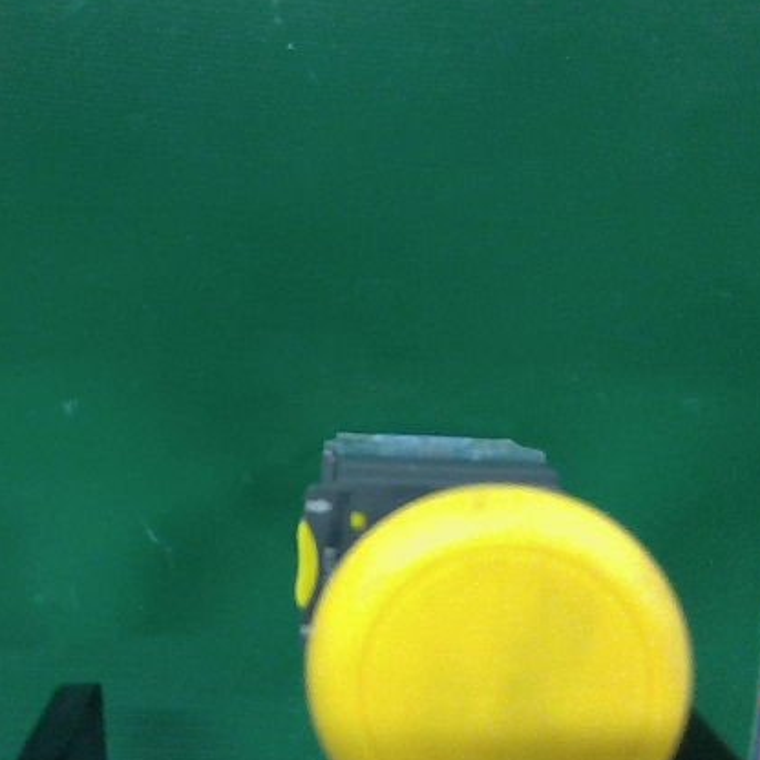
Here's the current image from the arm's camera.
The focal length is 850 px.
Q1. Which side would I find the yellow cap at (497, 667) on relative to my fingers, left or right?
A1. That's right.

